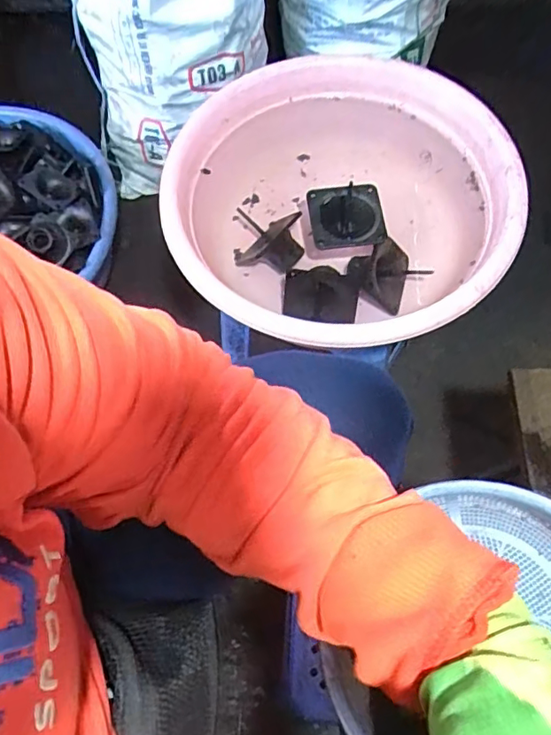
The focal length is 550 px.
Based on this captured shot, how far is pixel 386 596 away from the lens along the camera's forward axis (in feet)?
0.730

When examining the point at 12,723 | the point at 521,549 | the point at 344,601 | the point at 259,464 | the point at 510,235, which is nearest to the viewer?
the point at 12,723

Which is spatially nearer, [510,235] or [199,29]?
[510,235]

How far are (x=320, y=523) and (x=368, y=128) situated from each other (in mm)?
700

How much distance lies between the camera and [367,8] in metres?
1.216

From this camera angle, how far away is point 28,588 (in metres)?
0.186

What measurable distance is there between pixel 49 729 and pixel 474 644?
6.01 inches

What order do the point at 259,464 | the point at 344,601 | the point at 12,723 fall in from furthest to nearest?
the point at 259,464 > the point at 344,601 > the point at 12,723

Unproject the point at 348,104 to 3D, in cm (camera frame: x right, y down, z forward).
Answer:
(10.6, -38.0, 79.8)

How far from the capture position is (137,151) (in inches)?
52.41

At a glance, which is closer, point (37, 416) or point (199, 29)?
point (37, 416)

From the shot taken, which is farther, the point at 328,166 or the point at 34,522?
the point at 328,166

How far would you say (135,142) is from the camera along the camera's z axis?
1316mm

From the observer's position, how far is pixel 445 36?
1.449 m

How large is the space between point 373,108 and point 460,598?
0.747 meters

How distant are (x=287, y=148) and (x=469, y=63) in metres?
1.044

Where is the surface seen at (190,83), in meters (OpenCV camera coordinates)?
(-0.183, -0.615, 1.194)

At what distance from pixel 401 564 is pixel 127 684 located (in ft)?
0.607

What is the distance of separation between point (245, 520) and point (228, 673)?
833mm

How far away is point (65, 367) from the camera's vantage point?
198mm

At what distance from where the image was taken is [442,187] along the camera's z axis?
76.7cm

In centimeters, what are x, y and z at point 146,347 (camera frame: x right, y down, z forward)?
(-5.7, -0.9, 24.5)

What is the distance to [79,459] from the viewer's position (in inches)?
8.71
